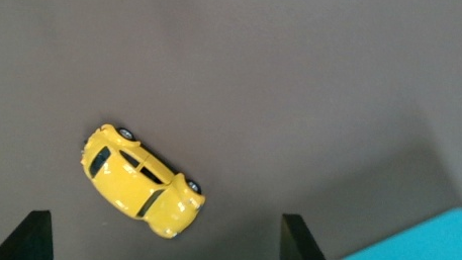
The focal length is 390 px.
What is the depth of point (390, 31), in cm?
29.0
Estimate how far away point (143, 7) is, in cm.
31.2
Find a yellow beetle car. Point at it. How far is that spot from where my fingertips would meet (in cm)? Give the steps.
Where the fingertips would meet: pixel (169, 222), depth ≈ 16.4 cm
Yellow beetle car: pixel (156, 194), depth ≈ 29.6 cm
Forward = object depth − fingertip depth = 29.6 − 16.4 = 13.2 cm
Right of the fingertips ≈ -1.9 cm
Down from the fingertips ≈ 2.7 cm
Distance = √(forward² + right² + down²) = √(13.2² + (-1.9)² + 2.7²) = 13.6 cm
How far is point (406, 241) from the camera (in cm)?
28.8
